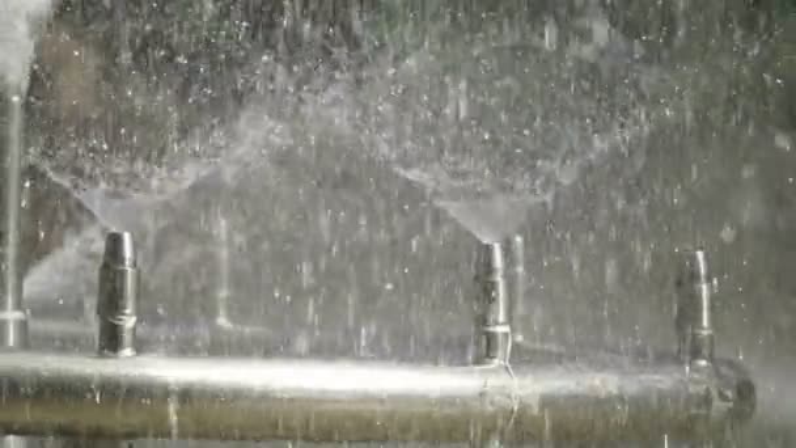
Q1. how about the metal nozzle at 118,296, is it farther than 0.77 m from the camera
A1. yes

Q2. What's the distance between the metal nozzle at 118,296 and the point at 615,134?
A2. 0.64 m

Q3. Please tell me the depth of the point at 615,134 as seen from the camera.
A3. 1.62 m

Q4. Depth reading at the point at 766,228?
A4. 1.61 m

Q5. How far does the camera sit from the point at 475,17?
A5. 1.62 m

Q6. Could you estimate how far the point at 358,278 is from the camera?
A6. 1.62 m

